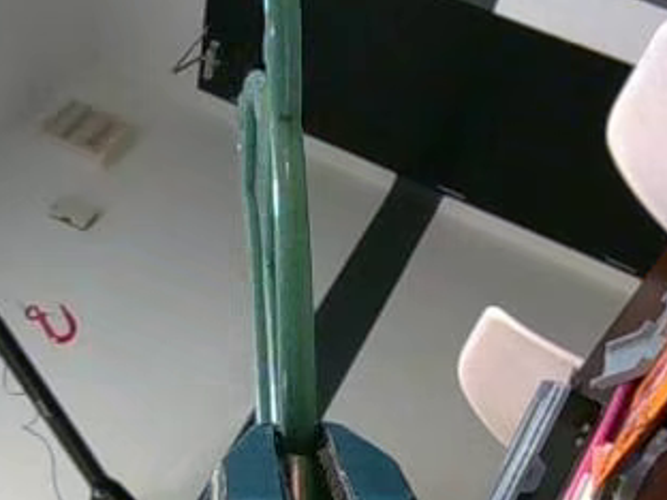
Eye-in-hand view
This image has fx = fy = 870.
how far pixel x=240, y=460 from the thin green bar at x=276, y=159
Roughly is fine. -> They're about 4 cm apart.
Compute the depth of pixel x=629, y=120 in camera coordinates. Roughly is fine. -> Roughly 134 cm.
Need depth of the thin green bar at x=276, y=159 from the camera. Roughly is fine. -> Approximately 12 cm.
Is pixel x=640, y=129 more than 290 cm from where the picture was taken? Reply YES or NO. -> NO.
